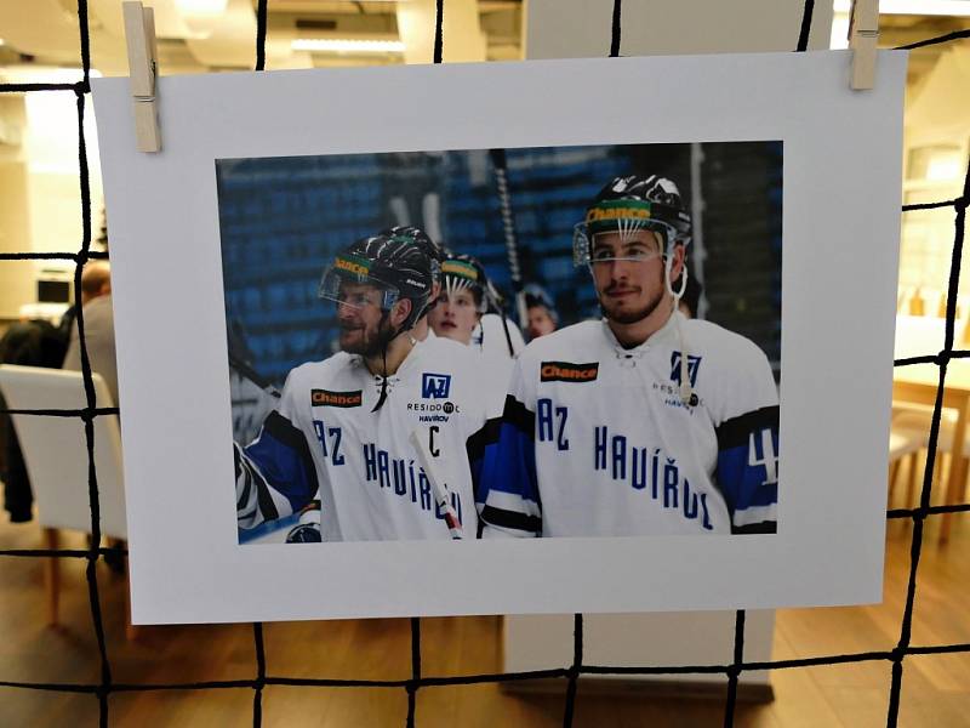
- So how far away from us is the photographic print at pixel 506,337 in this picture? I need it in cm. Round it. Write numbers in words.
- Sixty-six centimetres
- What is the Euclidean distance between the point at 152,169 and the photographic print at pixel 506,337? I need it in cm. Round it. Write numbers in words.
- Twenty-one centimetres
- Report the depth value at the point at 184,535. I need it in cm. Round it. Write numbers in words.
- Sixty-eight centimetres
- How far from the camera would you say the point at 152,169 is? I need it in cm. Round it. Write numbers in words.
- Sixty-five centimetres
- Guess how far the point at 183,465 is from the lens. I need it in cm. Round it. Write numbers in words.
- Sixty-eight centimetres
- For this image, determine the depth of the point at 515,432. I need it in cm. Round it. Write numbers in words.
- Sixty-seven centimetres
